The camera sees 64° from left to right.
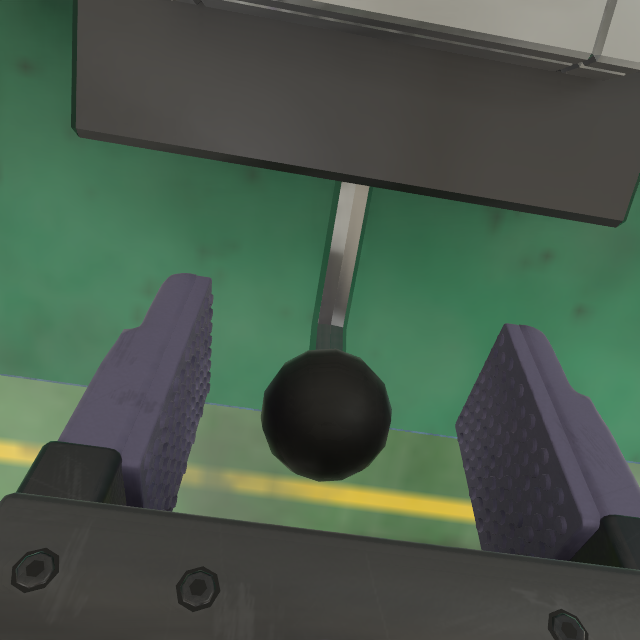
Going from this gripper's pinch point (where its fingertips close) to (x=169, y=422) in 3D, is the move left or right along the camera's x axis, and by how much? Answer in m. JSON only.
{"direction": "left", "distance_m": 0.034}

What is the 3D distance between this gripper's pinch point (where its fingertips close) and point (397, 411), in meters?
0.09

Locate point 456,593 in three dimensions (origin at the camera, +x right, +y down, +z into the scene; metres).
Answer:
(0.016, 0.033, 0.061)

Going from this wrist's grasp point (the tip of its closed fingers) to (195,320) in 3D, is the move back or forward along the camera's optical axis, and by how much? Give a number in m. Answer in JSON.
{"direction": "back", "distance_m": 0.026}

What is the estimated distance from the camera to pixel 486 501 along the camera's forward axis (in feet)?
0.38

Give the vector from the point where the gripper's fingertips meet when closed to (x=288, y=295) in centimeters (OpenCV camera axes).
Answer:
(-1.9, -1.9, 6.5)

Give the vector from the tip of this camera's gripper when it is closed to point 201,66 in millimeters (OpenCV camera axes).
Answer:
(-34, -68, -14)

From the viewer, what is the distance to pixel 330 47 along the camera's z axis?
116 millimetres

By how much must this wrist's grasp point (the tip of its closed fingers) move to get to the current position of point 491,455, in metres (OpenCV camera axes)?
(0.033, 0.021, -0.014)

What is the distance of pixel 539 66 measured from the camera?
0.12 meters

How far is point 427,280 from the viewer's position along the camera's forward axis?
0.20m

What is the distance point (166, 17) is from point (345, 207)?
5.9cm

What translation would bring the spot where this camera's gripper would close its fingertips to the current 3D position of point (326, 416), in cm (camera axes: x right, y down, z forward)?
(-0.5, 0.9, -2.9)

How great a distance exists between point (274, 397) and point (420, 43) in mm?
84

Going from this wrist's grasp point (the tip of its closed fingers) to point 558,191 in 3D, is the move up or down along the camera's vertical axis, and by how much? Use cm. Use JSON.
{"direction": "up", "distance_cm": 4.2}

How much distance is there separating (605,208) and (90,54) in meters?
0.13

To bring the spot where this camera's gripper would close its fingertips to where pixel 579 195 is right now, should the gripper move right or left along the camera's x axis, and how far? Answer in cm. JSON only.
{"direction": "right", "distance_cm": 5.8}

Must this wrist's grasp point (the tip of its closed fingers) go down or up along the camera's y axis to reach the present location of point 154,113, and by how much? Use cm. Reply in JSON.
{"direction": "up", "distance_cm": 5.8}

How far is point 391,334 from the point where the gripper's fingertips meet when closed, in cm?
7.4

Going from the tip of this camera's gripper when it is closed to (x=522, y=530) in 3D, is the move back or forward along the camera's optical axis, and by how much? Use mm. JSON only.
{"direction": "back", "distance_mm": 32}
